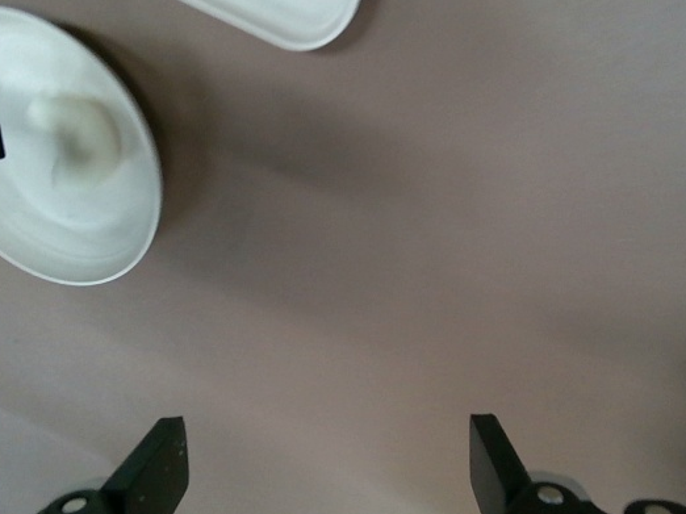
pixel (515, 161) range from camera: 29.4 cm
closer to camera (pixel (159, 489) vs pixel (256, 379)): pixel (159, 489)
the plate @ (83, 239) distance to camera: 40.9 cm
